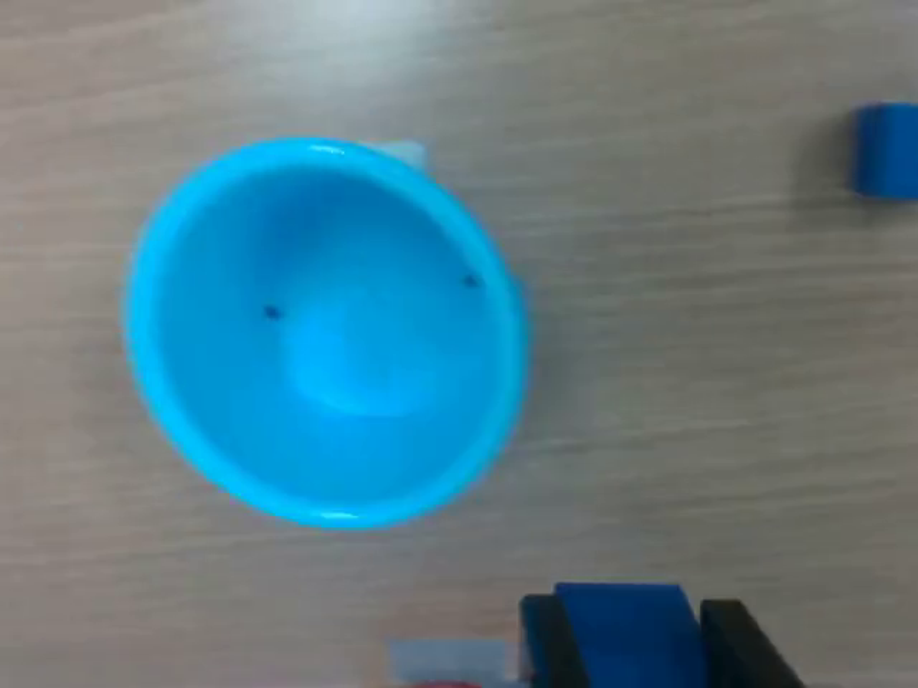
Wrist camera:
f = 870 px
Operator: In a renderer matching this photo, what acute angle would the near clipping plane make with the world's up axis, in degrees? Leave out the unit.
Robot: 75
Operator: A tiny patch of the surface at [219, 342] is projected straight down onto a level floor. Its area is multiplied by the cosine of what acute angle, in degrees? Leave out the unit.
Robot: 86
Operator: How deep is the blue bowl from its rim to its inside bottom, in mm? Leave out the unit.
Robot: 70
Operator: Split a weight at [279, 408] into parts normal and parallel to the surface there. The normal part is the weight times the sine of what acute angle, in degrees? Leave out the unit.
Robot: 1
